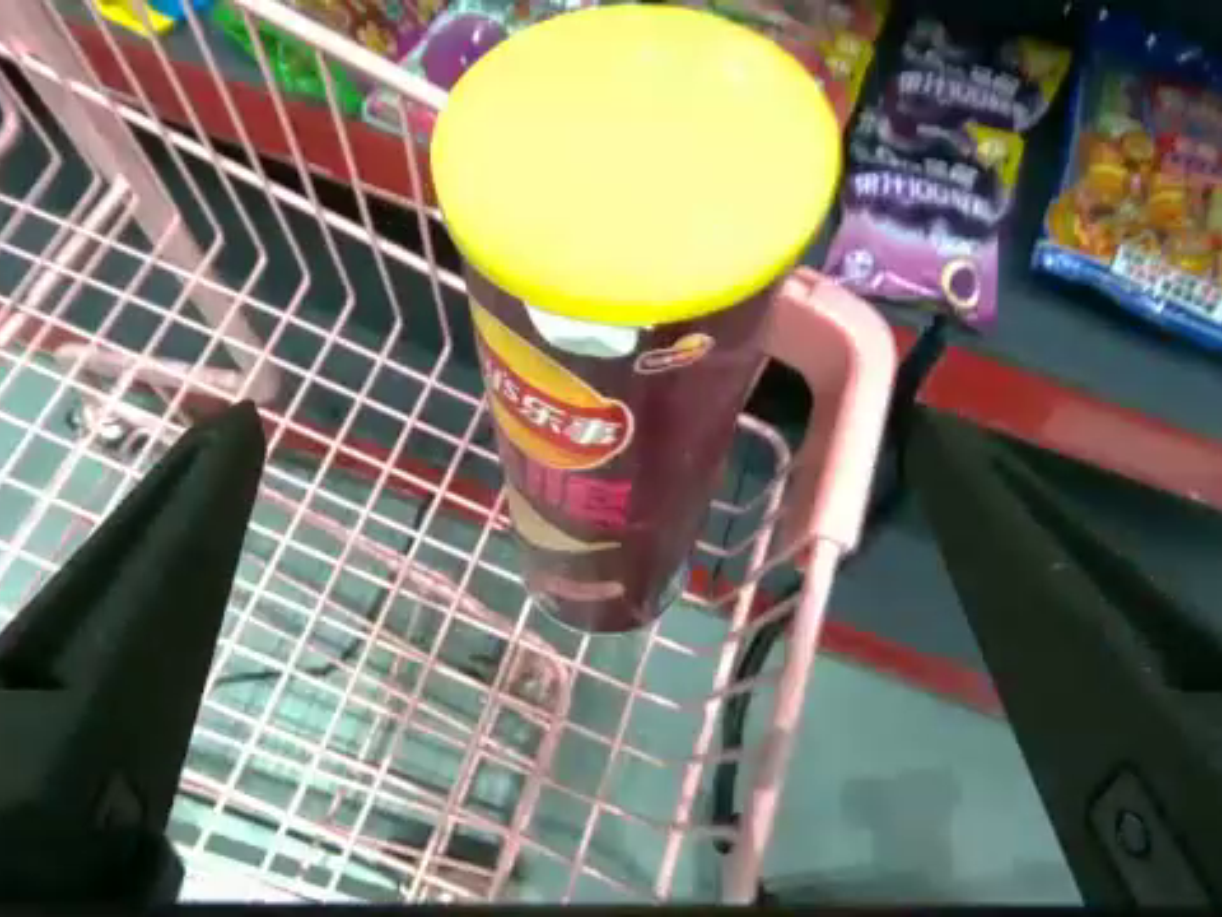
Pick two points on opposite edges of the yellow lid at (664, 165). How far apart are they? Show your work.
Actual size ≈ 7.1 cm
Opposite edges: (434, 165), (838, 165)
Size in pixels = 838 - 434 = 404 px
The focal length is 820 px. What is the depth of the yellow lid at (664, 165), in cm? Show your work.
Depth = focal length * actual size / size in pixels = 820 * 7.1 / 404 = 14.4 cm
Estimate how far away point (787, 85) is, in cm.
15.0
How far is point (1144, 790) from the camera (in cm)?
8.0
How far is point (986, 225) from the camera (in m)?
0.530
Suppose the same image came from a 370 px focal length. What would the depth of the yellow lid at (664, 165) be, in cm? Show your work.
Depth = focal length * actual size / size in pixels = 370 * 7.1 / 404 = 6.5 cm
